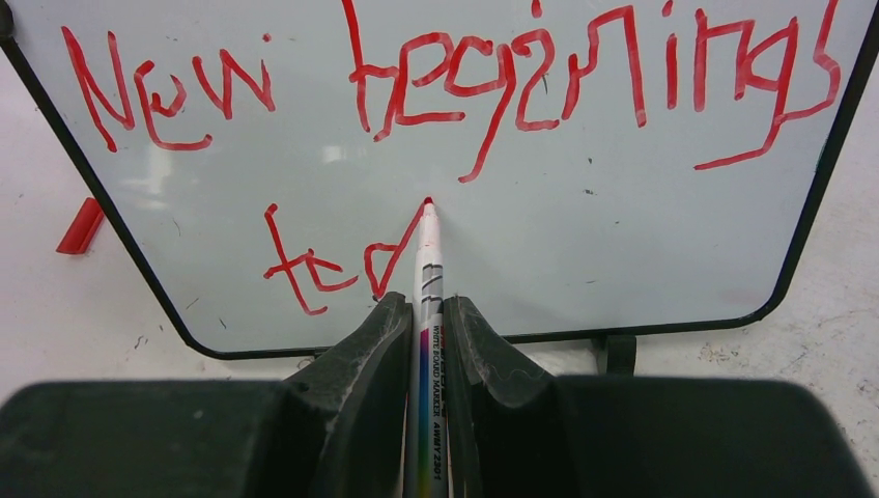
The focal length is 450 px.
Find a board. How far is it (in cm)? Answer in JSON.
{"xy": [615, 132], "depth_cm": 16.5}
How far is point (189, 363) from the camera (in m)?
0.268
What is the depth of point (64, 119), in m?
0.169
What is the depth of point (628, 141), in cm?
16.7
